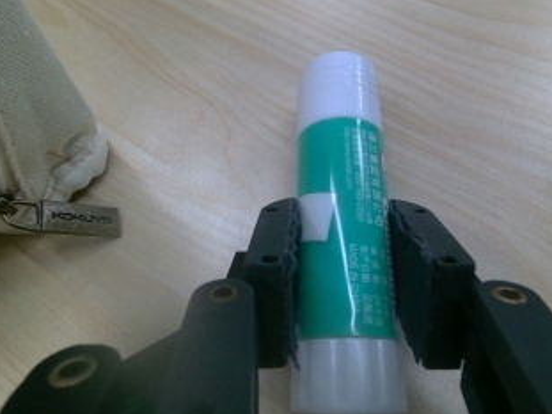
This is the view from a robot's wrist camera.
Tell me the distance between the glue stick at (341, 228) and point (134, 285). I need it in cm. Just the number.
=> 6.5
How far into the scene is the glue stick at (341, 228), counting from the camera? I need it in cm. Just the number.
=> 8.7
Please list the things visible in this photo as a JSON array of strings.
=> ["glue stick", "black gripper jaws", "beige fabric case with a metal zipper pull", "light wood-grain surface"]
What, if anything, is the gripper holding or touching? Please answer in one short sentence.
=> The gripper's jaws are closed around a green and white glue stick.
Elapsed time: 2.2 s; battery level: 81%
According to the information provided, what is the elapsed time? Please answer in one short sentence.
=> The elapsed time is 2.2 s.
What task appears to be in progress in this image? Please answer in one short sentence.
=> The gripper appears to be grasping a glue stick on a light wood-grain surface.
